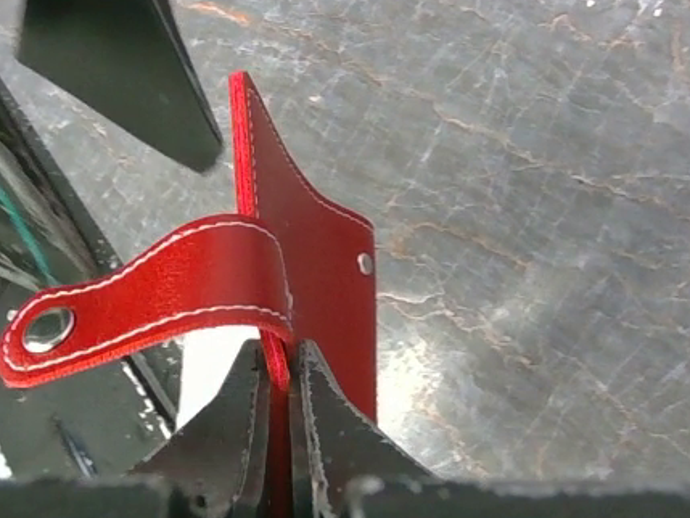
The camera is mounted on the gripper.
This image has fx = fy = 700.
Compare the point at (127,113) with the point at (566,42): which one is closer to the camera?
(A) the point at (566,42)
(B) the point at (127,113)
(B) the point at (127,113)
Tell me the distance from the viewpoint to the point at (452,272).
(A) 0.92m
(B) 0.22m
(C) 0.35m
(D) 0.57m
(C) 0.35m
Which lies at a shorter distance from the camera: the point at (26,423) or the point at (515,52)?
(A) the point at (515,52)
(B) the point at (26,423)
(A) the point at (515,52)
The point at (534,235) or the point at (235,266), farther from camera?
(A) the point at (534,235)
(B) the point at (235,266)
(A) the point at (534,235)
Measure the straight-line distance from the point at (452,272) to the point at (534,235).
(A) 0.02m
(B) 0.07m
(C) 0.04m
(D) 0.01m
(C) 0.04m
Determine the distance from the point at (235,266) to the point at (566,42).
(A) 0.69m
(B) 0.29m
(C) 0.45m
(B) 0.29m
